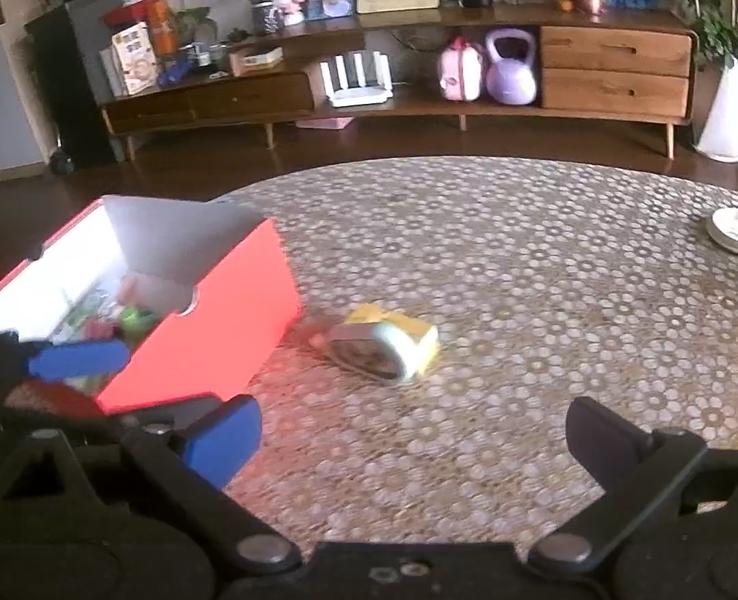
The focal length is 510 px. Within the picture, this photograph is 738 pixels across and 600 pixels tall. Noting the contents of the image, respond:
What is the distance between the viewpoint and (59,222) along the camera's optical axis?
6.609 feet

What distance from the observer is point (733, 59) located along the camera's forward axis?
115.0 centimetres

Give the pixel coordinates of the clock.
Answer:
(375, 354)

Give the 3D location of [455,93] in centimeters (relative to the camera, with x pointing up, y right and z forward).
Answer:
(71.1, 29.0, 163.6)

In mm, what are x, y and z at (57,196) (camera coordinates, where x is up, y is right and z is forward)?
(520, -1644, 2271)

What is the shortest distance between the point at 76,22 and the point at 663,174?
2.58 m

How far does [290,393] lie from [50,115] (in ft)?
9.81

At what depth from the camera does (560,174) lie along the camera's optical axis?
593 millimetres

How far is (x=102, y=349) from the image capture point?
0.24 metres

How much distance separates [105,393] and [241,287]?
0.467ft

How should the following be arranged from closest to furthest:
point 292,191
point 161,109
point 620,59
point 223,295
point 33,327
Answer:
point 223,295 < point 33,327 < point 292,191 < point 620,59 < point 161,109

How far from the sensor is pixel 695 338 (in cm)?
36.3

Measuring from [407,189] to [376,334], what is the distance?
30.7cm

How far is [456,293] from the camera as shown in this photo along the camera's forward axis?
46.3cm

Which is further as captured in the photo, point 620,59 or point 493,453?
point 620,59

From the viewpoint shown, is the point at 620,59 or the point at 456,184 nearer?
the point at 456,184

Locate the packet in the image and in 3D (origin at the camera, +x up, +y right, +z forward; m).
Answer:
(417,335), at (-0.027, 0.037, 0.387)

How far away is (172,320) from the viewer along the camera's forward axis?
338 mm

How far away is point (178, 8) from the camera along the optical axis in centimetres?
204.7
